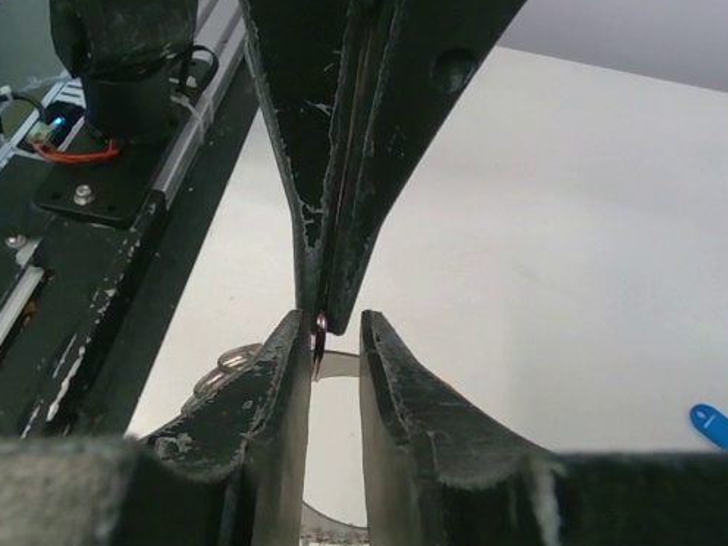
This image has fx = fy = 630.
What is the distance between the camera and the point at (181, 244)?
The depth is 441mm.
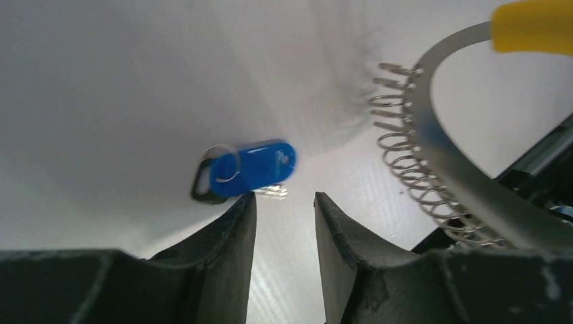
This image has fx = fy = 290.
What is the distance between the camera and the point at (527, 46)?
The depth is 104mm.
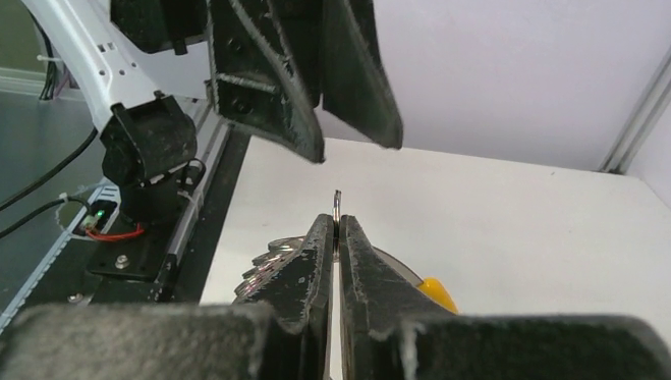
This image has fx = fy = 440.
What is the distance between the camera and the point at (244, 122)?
The depth is 220mm.
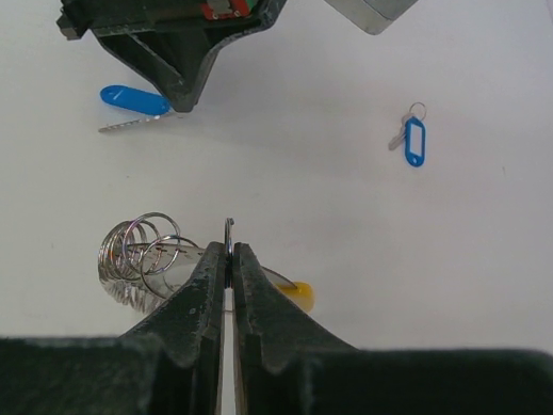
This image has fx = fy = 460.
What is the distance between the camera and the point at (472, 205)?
The depth is 453mm.
